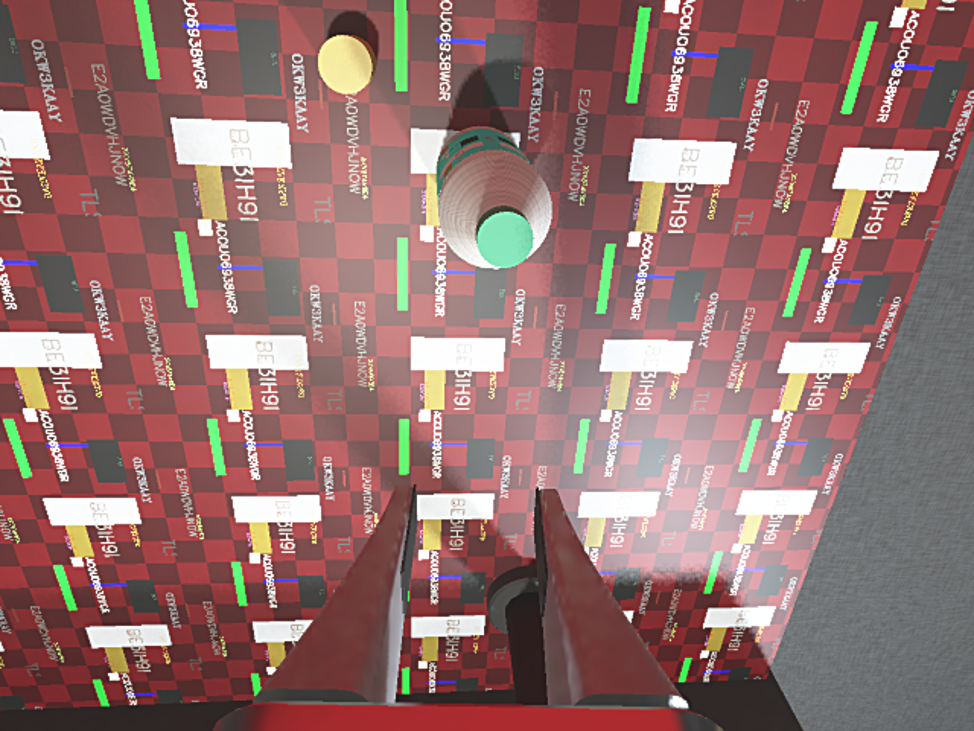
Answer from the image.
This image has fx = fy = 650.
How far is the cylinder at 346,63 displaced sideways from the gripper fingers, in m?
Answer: left by 0.088 m
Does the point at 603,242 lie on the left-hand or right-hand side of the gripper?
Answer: right
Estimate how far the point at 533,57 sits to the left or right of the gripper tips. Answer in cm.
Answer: right by 3.6 cm
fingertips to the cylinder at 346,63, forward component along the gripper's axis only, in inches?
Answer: 13.0 in
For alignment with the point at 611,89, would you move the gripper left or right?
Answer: right
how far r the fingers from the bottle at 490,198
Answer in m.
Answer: 0.222 m
